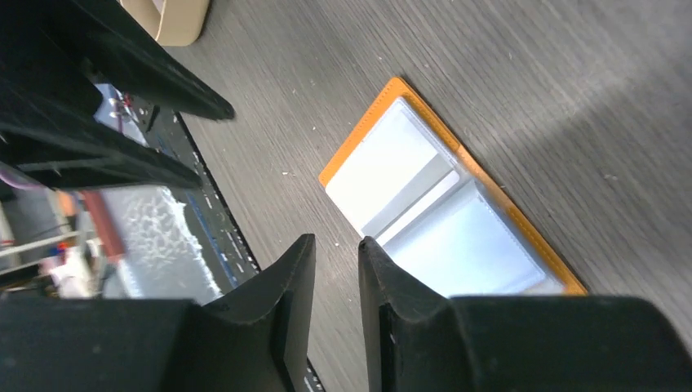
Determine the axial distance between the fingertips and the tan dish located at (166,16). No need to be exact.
Roughly 24 centimeters ahead of the tips.

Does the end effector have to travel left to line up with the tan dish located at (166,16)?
Yes.

